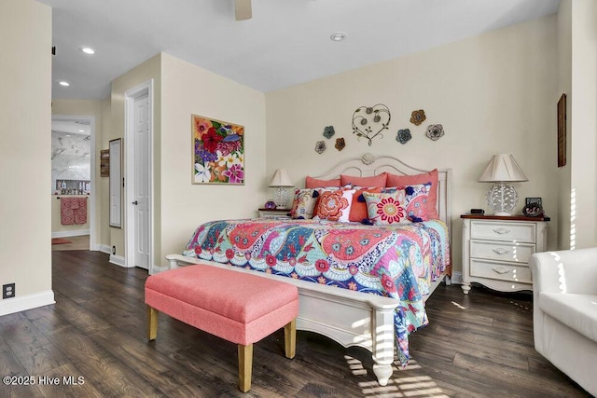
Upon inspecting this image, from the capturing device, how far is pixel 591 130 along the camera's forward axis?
2.16 meters

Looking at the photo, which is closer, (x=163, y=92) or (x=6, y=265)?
(x=6, y=265)

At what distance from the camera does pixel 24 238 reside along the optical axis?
2572mm

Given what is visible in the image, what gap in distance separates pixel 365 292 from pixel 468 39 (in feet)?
9.99

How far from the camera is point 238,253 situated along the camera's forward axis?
7.69ft

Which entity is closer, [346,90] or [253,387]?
[253,387]

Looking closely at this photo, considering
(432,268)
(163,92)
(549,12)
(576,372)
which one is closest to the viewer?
(576,372)

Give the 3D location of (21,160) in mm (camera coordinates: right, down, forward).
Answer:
(-2320, -321, 2551)

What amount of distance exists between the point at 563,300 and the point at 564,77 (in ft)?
6.50

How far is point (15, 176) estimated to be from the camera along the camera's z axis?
2.52 metres

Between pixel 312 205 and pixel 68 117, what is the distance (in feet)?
16.1

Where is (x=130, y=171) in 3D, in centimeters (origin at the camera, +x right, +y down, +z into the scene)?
(-225, -36, 407)

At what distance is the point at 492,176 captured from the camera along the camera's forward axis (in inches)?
112

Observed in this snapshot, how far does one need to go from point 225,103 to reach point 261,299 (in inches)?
136

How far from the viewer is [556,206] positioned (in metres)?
2.81

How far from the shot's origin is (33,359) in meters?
1.80

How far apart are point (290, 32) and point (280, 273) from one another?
2.45 meters

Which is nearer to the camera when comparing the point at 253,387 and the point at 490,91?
the point at 253,387

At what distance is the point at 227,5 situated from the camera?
8.72 ft

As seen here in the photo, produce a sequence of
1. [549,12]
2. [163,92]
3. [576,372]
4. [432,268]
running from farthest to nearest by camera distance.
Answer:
[163,92], [549,12], [432,268], [576,372]

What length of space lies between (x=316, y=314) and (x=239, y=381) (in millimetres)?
558

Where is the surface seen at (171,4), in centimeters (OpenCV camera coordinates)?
(-111, -171, 266)

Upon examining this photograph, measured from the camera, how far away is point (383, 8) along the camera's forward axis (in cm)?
271
